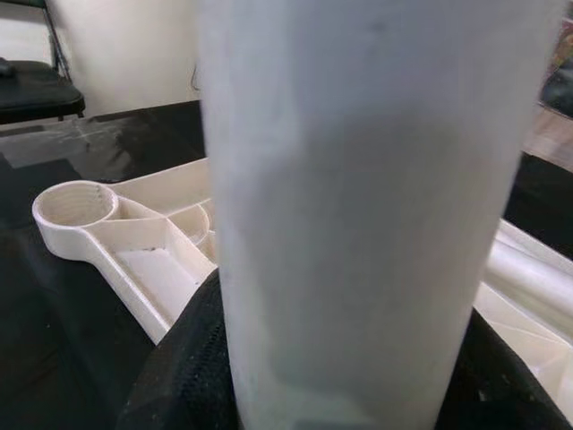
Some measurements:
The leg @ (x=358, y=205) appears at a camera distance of 5 cm.
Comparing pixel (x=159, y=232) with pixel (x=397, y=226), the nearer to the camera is pixel (x=397, y=226).
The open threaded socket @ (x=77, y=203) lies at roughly 29 cm from the camera.
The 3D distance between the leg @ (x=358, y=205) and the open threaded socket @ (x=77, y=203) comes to 29 cm.
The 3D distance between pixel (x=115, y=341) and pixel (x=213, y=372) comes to 20 cm.
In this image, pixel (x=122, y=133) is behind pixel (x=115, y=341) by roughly 20 cm.
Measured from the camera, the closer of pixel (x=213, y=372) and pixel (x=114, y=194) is pixel (x=213, y=372).
